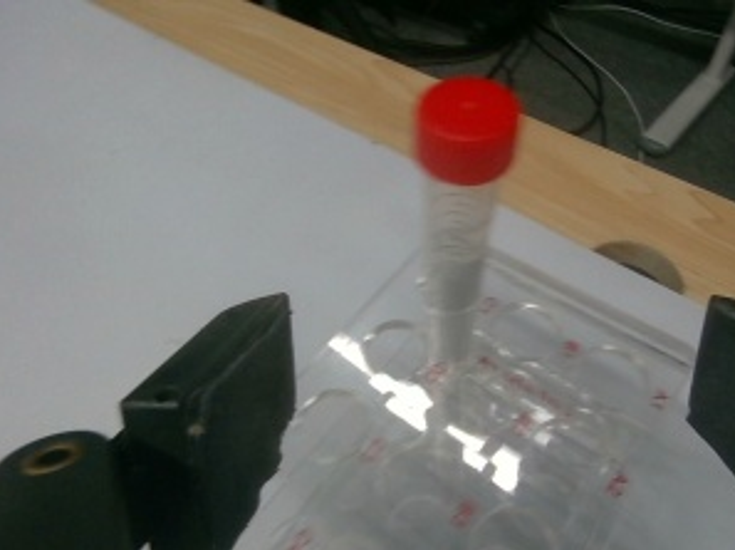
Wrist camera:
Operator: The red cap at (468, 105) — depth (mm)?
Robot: That's 101 millimeters.
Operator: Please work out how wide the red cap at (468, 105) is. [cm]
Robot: It measures about 1.8 centimeters.
